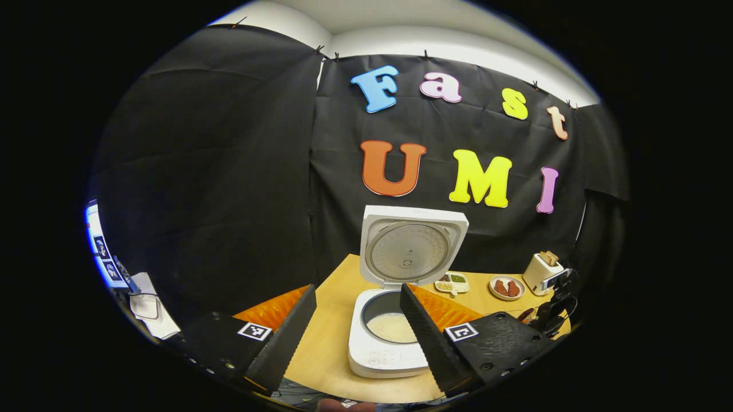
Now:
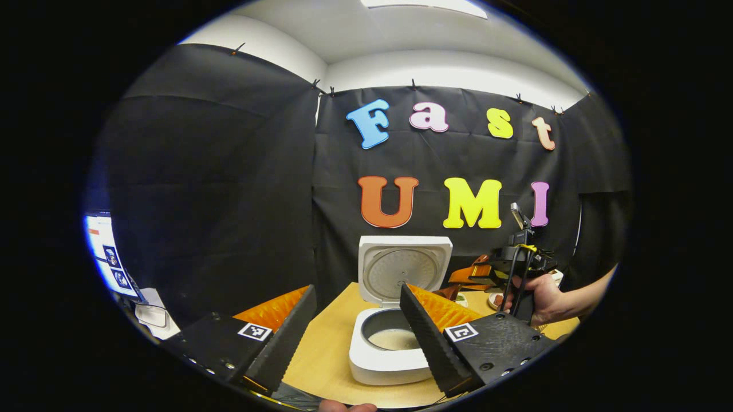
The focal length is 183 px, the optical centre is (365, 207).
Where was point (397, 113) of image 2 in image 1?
[407, 80]
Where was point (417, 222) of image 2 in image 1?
[421, 192]
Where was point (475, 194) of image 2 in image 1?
[484, 170]
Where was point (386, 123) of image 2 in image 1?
[394, 89]
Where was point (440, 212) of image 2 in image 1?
[446, 183]
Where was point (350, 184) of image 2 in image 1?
[352, 148]
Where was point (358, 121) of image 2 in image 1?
[364, 85]
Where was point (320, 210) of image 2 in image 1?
[318, 176]
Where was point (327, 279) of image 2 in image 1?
[324, 251]
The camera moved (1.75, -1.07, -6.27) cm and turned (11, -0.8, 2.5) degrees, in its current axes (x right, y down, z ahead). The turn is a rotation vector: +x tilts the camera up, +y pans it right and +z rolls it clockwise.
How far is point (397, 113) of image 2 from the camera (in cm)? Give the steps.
Same point in image 1: (407, 80)
Lens distortion: too large to triangulate
Estimated depth ≈ 91.2 cm
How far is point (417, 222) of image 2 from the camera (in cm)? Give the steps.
Same point in image 1: (421, 192)
Lens distortion: small
With the camera's turn undone = (421, 192) rotated by (-11, 0.8, -2.5) degrees = (424, 225)
Shift in x = 424 − 417 = 7 px, too small to triangulate
Estimated depth ≈ 90.2 cm
